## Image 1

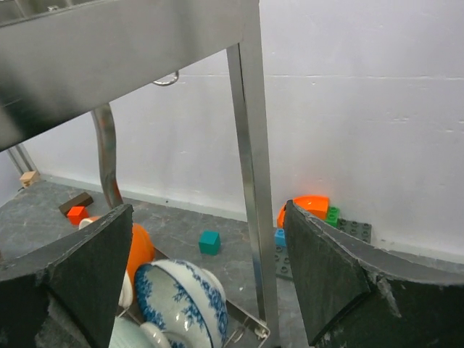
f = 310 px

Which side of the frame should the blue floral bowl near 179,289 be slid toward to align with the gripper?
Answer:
right
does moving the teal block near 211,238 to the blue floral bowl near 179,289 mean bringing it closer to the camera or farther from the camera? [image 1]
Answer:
closer
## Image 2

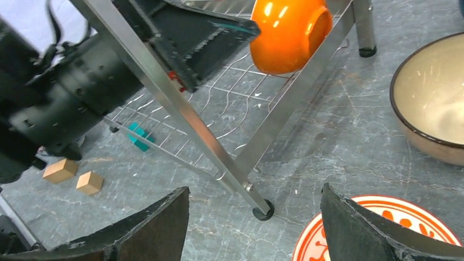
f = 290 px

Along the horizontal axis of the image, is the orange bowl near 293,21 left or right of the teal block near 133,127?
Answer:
right
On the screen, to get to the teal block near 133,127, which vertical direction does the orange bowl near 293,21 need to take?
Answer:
down
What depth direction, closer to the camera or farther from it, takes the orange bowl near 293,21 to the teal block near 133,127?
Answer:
farther
